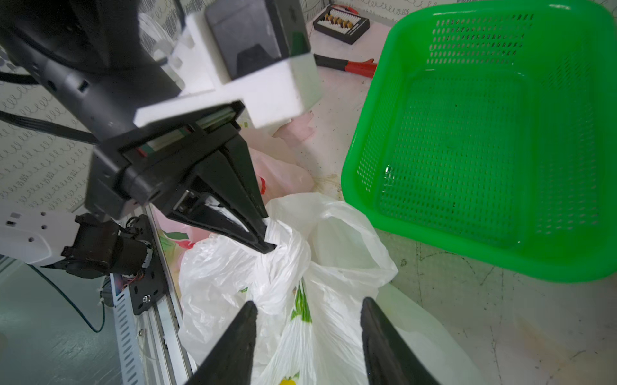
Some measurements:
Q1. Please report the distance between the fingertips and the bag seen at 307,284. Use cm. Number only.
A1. 6.1

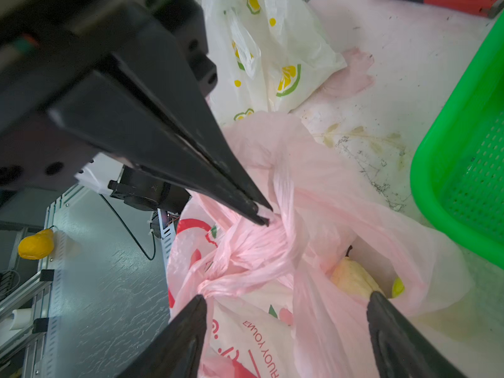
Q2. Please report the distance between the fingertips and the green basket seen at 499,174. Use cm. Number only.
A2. 32.0

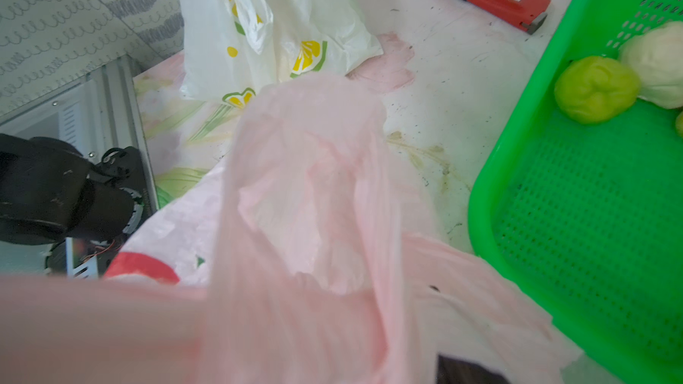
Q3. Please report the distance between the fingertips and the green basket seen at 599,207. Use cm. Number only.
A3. 31.5

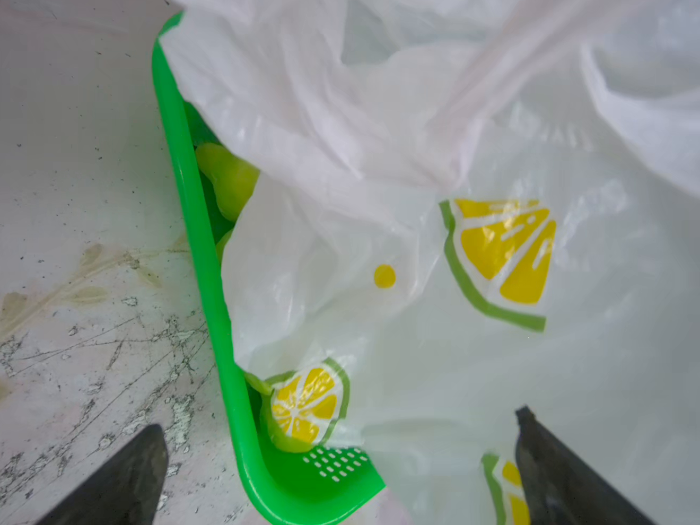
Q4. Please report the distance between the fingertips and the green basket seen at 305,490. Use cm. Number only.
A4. 20.2

